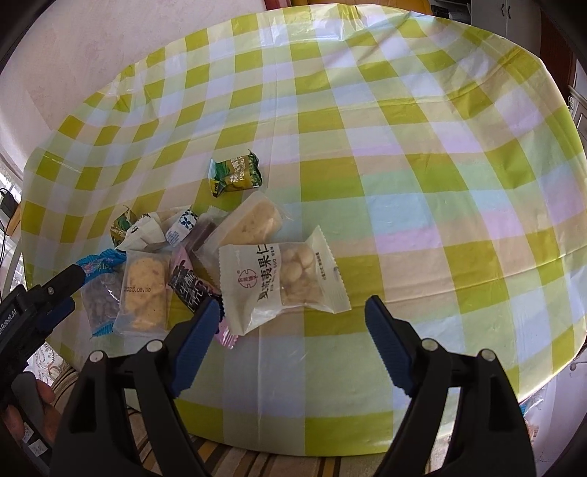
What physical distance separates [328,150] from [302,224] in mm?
99

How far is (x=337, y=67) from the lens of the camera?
29.8 centimetres

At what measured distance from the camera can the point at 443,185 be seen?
0.179 m

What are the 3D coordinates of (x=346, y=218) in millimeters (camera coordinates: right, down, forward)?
(44, -19, 181)

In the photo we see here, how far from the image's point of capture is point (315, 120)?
262 millimetres

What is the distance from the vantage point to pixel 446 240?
0.153 meters

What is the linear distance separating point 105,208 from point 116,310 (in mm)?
225

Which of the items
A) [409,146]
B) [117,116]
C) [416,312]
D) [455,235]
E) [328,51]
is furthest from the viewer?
[117,116]

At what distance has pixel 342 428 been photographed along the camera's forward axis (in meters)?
0.104

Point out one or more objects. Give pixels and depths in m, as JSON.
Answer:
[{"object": "glossy checked tablecloth", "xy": [330, 121], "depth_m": 0.256}, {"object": "white nut packet", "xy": [283, 280], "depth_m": 0.142}]

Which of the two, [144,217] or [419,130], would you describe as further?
[419,130]

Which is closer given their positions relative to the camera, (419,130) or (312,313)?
(312,313)

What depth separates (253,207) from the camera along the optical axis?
178mm

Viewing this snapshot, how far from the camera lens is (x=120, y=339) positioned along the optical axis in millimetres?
158

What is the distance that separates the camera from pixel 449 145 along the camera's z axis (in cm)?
20.0

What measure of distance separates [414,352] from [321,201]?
14.8 cm

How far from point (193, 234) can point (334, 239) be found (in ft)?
0.397

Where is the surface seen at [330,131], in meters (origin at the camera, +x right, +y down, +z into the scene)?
(0.045, -0.133, 0.246)
